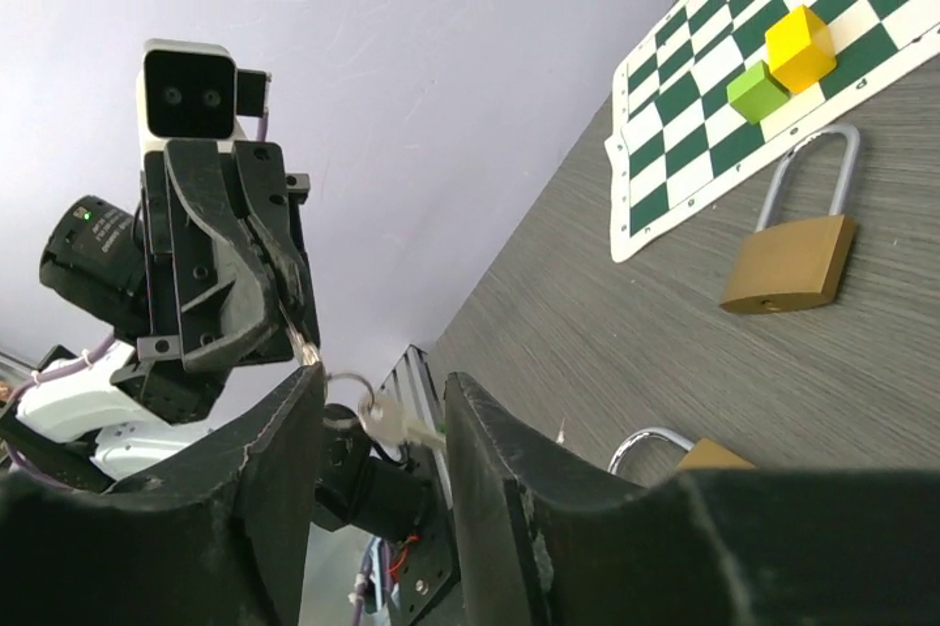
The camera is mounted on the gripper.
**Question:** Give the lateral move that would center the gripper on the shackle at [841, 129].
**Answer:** 25.0 cm right

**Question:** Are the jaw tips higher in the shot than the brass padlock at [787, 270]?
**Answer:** no

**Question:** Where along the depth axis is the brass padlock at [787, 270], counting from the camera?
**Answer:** 27.9 cm

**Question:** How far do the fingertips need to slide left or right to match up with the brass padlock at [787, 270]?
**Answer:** 20.2 cm right

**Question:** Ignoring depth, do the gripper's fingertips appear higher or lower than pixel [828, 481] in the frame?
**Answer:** higher

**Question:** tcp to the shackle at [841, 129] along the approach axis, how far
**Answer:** 19.2 cm

